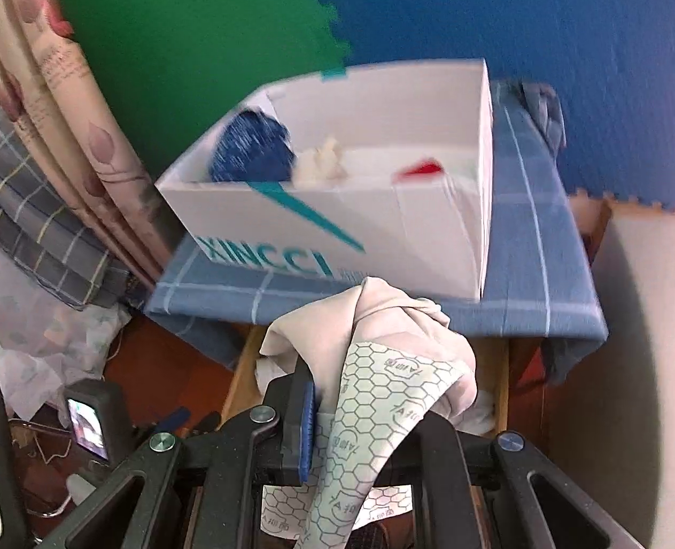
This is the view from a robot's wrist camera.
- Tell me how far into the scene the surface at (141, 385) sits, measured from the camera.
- approx. 945 millimeters
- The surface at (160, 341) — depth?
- approx. 1045 millimeters
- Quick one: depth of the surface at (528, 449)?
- approx. 61 millimeters
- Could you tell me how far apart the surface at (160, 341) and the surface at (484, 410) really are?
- approx. 1062 millimeters
